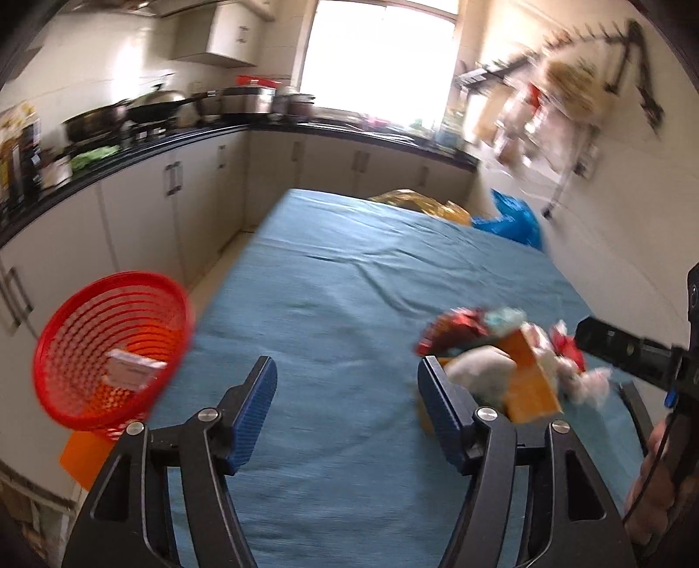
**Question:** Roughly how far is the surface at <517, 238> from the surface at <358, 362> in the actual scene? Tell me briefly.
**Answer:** Somewhere around 88.0 cm.

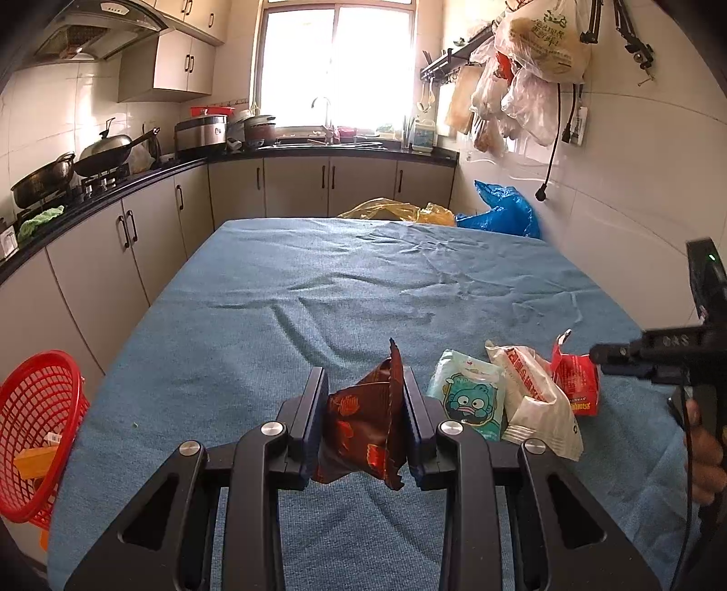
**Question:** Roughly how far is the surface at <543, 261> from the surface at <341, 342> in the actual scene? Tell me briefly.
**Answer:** Somewhere around 43.7 cm.

